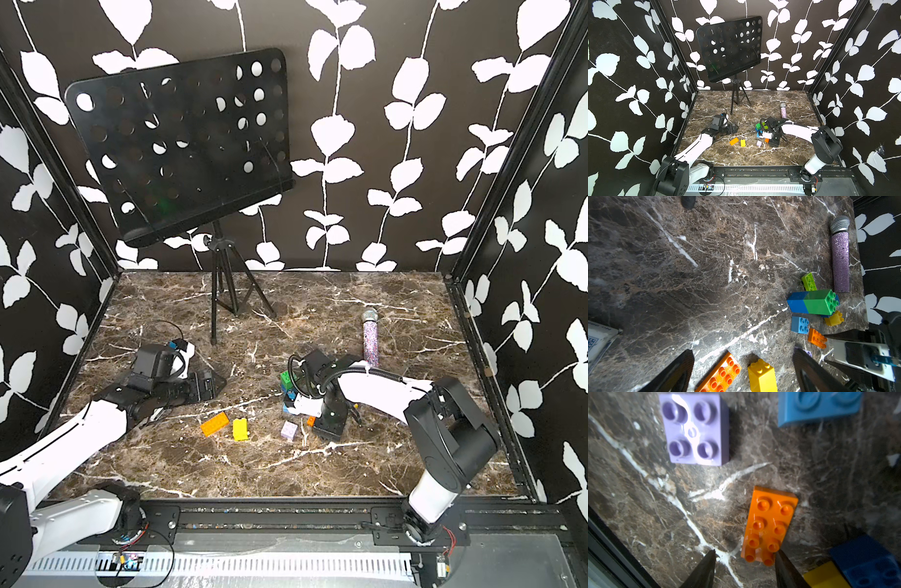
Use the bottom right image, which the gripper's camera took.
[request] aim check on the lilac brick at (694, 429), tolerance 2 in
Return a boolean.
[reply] false
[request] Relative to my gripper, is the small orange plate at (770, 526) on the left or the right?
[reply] right
